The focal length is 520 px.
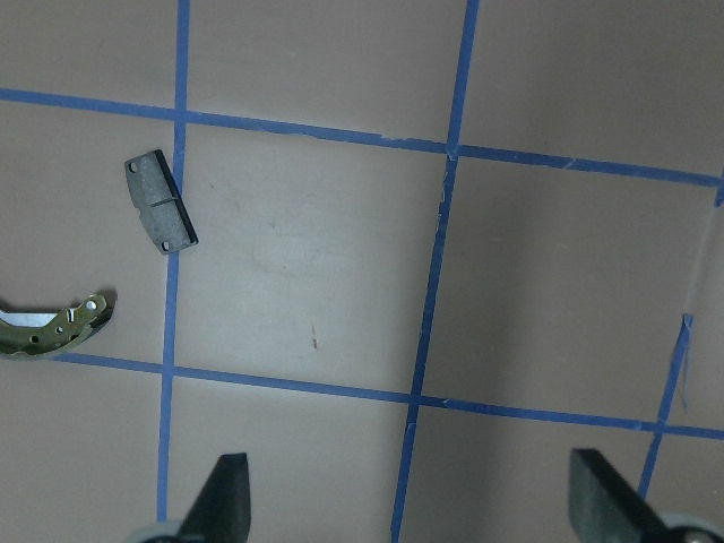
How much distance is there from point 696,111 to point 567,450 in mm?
333

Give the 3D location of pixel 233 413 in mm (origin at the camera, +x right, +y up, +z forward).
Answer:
(-129, -137, 515)

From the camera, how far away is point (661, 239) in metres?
0.472

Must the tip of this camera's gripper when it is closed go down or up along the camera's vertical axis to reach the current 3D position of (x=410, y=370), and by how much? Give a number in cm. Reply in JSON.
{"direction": "down", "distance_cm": 3.5}

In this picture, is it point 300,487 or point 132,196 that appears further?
point 300,487

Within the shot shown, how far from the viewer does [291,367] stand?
19.83 inches

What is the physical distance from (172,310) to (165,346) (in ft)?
0.122

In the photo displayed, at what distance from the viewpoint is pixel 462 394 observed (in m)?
0.507

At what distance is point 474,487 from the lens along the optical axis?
0.528 metres

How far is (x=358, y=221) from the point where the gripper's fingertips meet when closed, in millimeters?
331

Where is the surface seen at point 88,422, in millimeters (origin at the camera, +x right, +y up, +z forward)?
(-274, -148, 519)

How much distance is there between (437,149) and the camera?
18.09 inches

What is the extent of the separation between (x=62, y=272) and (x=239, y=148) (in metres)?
0.204

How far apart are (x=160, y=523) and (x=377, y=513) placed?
0.225 metres

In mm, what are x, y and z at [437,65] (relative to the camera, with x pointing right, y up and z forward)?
(61, 177, 445)

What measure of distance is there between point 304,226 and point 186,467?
274 mm

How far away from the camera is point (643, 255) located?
0.476 meters

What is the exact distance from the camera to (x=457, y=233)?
18.68 inches

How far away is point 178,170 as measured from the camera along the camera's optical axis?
466 millimetres

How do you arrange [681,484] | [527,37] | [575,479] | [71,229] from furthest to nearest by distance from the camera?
[681,484] > [71,229] > [527,37] > [575,479]

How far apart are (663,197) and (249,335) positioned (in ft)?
1.300

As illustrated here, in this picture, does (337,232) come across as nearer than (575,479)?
No

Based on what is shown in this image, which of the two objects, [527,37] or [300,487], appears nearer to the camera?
[527,37]

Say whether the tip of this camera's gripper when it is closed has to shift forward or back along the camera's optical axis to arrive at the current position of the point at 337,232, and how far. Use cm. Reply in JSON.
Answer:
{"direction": "forward", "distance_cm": 31.6}

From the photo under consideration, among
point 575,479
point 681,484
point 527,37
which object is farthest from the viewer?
point 681,484

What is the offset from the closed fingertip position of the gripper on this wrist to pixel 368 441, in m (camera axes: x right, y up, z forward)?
(-0.009, -0.109, 0.359)

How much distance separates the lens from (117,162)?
0.466 m
